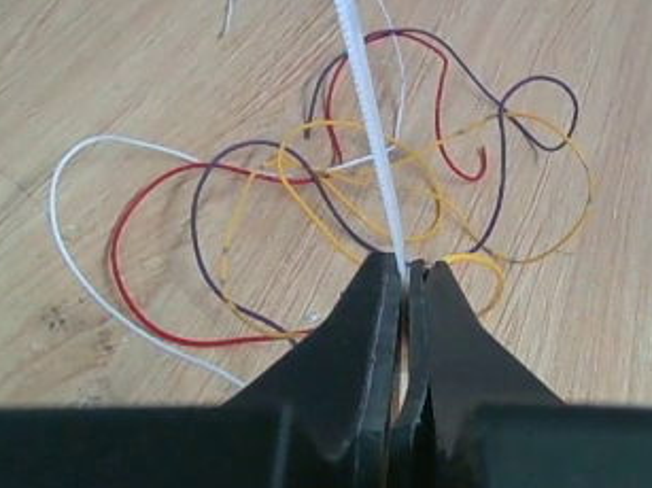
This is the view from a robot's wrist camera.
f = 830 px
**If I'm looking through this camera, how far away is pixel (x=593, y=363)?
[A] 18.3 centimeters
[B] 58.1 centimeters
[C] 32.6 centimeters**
[C] 32.6 centimeters

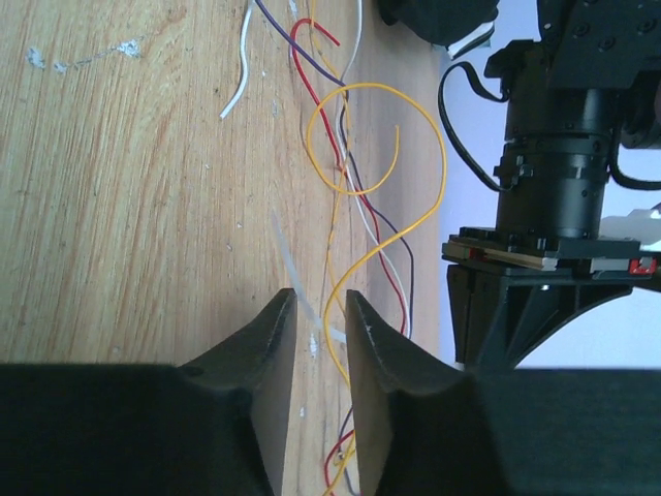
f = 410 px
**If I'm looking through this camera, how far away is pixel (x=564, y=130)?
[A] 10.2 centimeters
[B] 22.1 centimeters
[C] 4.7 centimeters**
[B] 22.1 centimeters

